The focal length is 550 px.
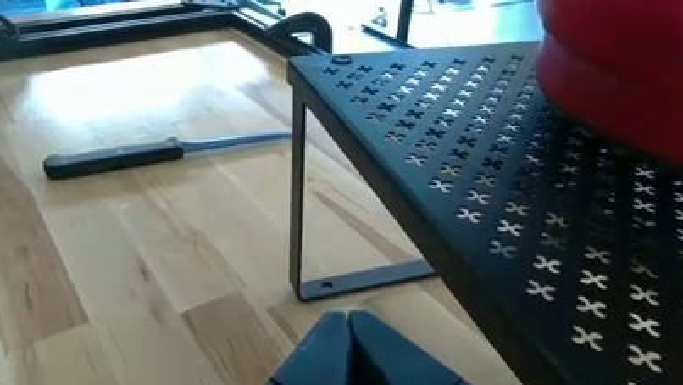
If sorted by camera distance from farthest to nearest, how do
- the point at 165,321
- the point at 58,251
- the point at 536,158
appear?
1. the point at 58,251
2. the point at 165,321
3. the point at 536,158

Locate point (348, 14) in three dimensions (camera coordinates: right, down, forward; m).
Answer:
(0.036, -1.163, 3.735)

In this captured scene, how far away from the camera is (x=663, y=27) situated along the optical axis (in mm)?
152

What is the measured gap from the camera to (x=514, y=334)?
123 mm

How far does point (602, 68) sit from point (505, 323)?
0.309 feet

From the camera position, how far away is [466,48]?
28.2 centimetres

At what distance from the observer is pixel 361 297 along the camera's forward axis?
1.060 feet

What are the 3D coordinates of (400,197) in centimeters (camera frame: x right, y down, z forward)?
(1.7, 0.2, 16.6)

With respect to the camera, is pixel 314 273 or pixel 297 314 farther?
pixel 314 273

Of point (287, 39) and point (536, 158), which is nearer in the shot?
point (536, 158)

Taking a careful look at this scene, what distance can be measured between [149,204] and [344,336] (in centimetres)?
32.9

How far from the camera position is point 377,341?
8.8 cm

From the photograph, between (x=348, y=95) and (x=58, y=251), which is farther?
(x=58, y=251)

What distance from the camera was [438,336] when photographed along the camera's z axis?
302 mm

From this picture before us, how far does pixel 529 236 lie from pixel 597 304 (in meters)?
0.026

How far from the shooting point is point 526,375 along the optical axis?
0.121 metres

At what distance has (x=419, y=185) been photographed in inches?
6.62

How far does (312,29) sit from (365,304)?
46.3cm

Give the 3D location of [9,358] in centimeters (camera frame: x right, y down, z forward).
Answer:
(-16.8, 8.4, 25.9)

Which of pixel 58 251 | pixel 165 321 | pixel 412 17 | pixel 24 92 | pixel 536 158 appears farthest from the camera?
pixel 412 17

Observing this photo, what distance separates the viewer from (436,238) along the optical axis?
149mm

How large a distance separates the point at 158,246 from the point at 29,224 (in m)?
0.093

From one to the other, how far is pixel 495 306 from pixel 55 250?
11.83 inches
